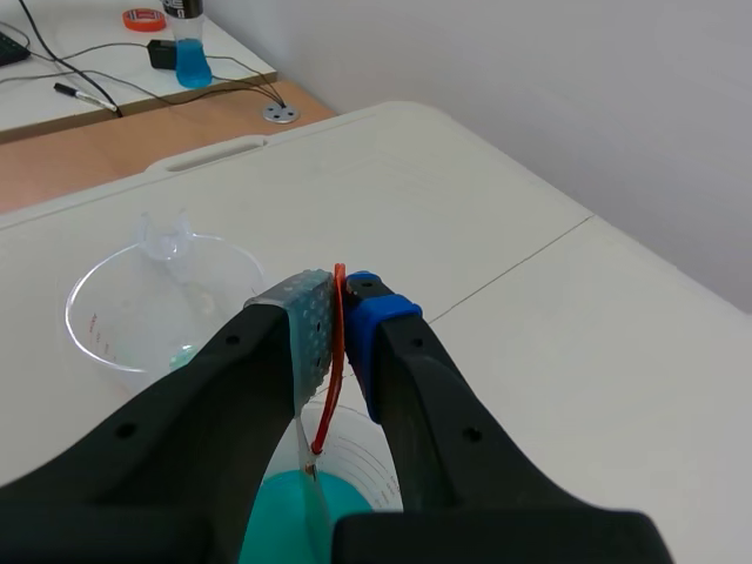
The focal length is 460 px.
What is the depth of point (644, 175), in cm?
54.0
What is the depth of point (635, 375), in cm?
34.3
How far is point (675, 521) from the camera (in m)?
0.276
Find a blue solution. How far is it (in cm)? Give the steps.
Position in the image: (194, 73)
Edge pixels: (194, 39), (194, 87)
Apparent size = 87 - 39 = 48 px
True size ≈ 8.8 cm
Distance = focal length · true size / apparent size = 460 · 8.8 / 48 = 84.3 cm
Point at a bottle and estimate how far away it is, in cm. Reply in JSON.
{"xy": [192, 22], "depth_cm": 84.2}
